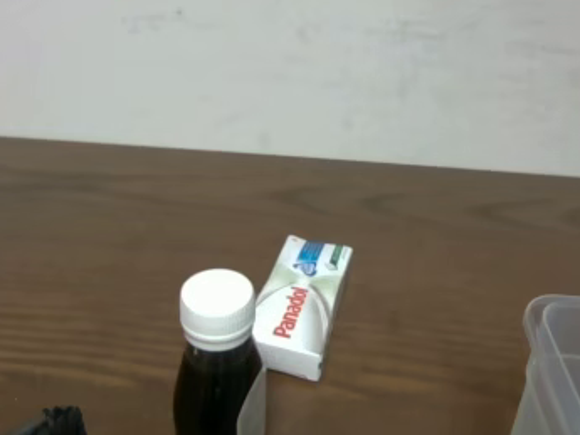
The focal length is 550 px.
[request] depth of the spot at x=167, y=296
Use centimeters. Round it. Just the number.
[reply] 40
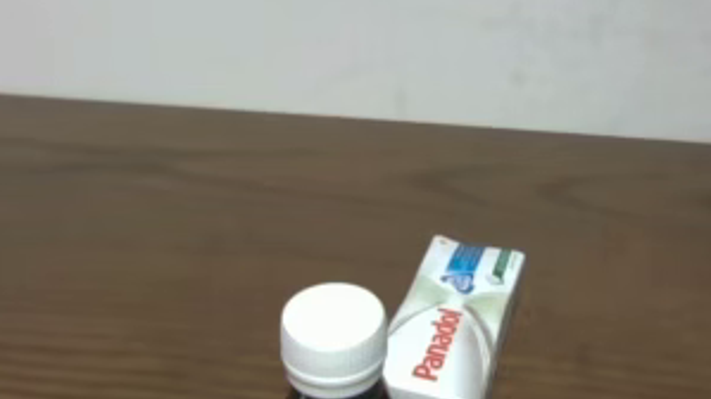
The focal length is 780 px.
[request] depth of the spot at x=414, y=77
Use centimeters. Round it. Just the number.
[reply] 60
